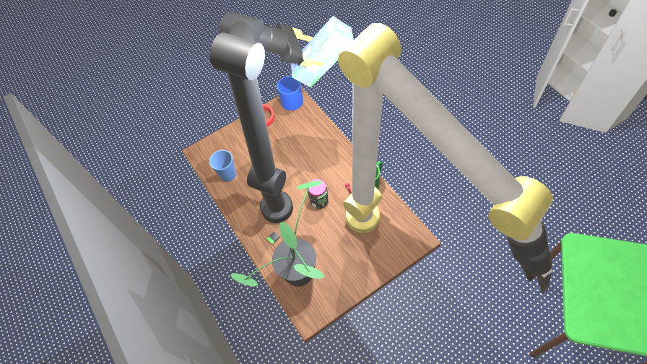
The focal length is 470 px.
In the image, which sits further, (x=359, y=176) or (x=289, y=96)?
(x=289, y=96)

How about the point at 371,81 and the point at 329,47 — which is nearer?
the point at 371,81

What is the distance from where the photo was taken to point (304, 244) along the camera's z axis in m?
1.356

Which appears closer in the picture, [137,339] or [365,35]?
[365,35]

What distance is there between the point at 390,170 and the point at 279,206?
1.300 meters

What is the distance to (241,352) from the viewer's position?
7.303 ft

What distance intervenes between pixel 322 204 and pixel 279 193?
18.2 cm

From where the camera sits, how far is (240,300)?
235.1 centimetres

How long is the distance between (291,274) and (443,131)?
65.8cm

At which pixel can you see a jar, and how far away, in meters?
[318, 195], 1.457 meters

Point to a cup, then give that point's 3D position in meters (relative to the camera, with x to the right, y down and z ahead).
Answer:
(221,162), at (-0.349, -0.065, 1.605)

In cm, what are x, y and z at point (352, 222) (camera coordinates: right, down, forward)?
(9.1, 12.5, 146.7)

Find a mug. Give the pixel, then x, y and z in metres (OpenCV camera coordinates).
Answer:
[292, 98], at (-0.111, -0.301, 1.693)

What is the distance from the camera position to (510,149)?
8.771 feet

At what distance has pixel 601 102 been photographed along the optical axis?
8.232 ft

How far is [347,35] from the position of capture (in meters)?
1.351

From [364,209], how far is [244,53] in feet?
1.965

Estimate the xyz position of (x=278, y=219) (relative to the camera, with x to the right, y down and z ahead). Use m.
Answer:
(-0.144, 0.118, 1.497)

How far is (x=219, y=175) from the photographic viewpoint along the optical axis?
156.9cm

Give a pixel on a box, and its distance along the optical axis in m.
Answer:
(323,50), 1.366 m

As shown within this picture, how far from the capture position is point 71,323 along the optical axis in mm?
2359
